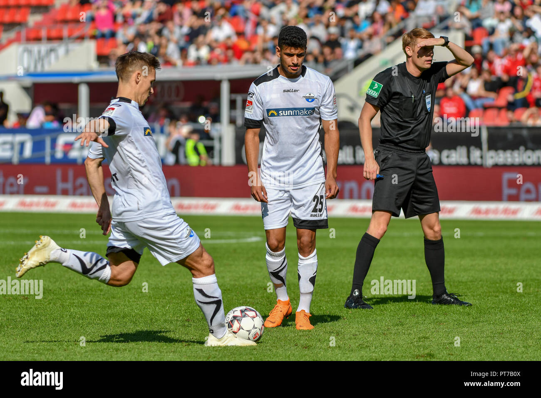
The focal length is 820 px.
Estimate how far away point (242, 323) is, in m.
6.035
